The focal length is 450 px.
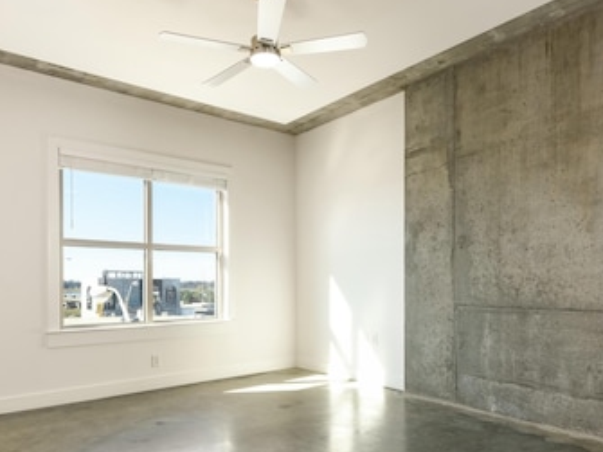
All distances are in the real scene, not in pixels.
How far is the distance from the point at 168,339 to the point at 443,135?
3622 mm

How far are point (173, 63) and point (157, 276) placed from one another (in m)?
2.28

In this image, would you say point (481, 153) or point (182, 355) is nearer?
point (481, 153)

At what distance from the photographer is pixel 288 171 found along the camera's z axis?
632 centimetres

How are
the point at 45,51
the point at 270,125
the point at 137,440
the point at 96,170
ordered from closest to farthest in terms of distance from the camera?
the point at 137,440
the point at 45,51
the point at 96,170
the point at 270,125

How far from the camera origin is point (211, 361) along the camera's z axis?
5.30 meters

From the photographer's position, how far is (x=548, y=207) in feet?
12.0

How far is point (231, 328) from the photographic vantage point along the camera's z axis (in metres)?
5.52

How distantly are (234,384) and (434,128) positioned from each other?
3492 mm

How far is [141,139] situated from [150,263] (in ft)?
4.43

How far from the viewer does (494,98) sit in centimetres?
411

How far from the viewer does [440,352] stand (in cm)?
429

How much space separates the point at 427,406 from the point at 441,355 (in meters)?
0.50

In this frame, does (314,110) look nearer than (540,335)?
No

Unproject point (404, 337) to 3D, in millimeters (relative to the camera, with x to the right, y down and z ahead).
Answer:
(1085, 1194, 4660)

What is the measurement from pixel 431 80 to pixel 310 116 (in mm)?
1570

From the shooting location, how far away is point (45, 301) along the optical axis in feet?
14.1

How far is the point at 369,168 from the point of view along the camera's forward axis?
17.4ft

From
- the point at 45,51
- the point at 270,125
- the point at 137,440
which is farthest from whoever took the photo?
the point at 270,125

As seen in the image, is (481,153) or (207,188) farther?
(207,188)

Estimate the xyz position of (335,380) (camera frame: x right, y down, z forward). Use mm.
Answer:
(408, 1854, 5203)

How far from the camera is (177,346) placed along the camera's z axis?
5063mm

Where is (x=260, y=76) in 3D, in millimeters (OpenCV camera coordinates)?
(-372, -1329, 4301)
